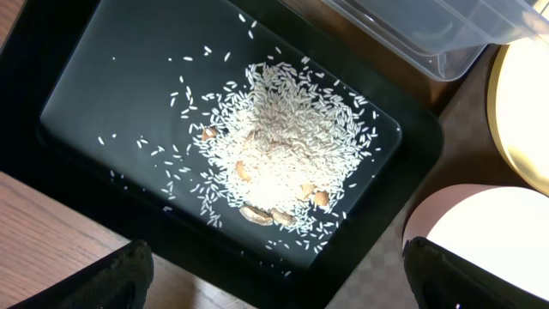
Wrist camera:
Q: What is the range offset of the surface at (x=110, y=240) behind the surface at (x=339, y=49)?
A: 5 centimeters
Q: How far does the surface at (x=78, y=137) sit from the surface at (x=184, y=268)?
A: 13 centimeters
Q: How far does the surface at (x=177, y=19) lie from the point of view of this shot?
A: 20 centimeters
